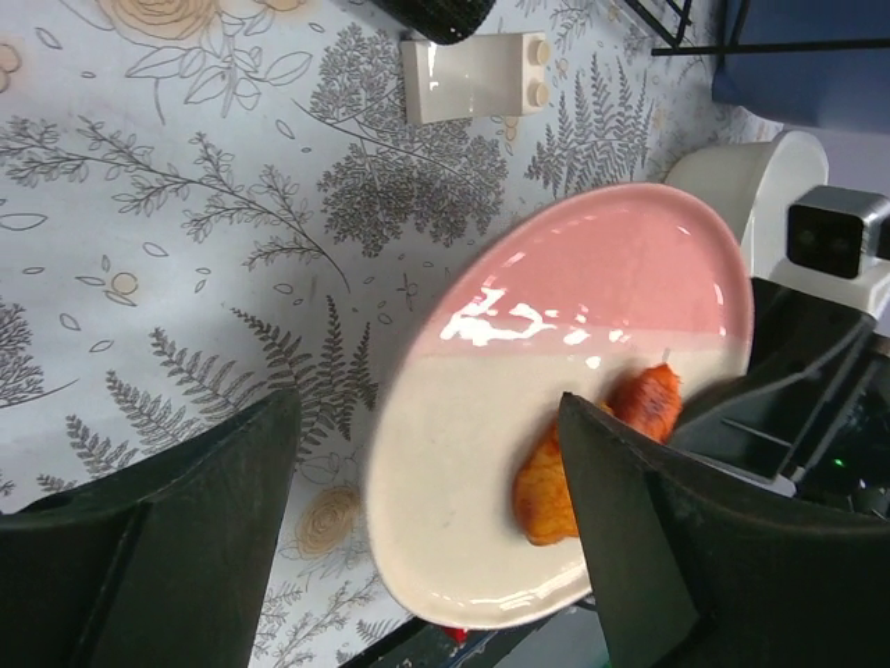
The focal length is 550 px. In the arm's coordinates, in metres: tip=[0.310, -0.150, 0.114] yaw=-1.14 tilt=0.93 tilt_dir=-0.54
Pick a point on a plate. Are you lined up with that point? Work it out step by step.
Plate: at (622, 277)
Where the gripper would land, going straight down: (246, 319)
Offset right in the picture ~ 0.108 m
Offset up in the picture ~ 0.012 m
Picture right, in the arm's axes = (cos(yaw), sin(yaw)) = (cos(-1.14), sin(-1.14)) = (0.418, -0.909)
Picture up, in the arm's axes = (-sin(yaw), cos(yaw)) = (0.909, 0.418)
Move = offset right * picture right + offset up * picture up = 0.108 * (0.418, -0.909) + 0.012 * (0.909, 0.418) = (0.056, -0.093) m
Target = tip + move = (0.310, -0.150) + (0.056, -0.093) = (0.366, -0.243) m
Distance to move = sqrt(0.056**2 + (-0.093)**2) = 0.109 m
Lined up (within 0.02 m)? 0.109 >= 0.02, so no
